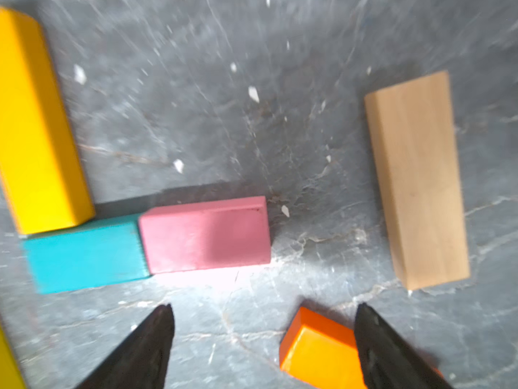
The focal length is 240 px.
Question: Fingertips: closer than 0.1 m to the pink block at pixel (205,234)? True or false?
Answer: True

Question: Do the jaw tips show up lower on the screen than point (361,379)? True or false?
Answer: False.

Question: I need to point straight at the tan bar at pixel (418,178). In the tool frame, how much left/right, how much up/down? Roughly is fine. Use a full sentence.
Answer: To center the tan bar at pixel (418,178) on the tool axis, the gripper moves 6 cm right and 4 cm up.

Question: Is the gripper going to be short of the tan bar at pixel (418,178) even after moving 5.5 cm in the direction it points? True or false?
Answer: False

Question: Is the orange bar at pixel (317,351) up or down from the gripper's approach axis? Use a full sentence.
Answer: For pointing at the orange bar at pixel (317,351), the required vertical shift in the end effector's frame is down.

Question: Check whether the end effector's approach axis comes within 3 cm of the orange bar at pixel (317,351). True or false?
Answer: False

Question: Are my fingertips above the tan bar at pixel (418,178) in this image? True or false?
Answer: False.

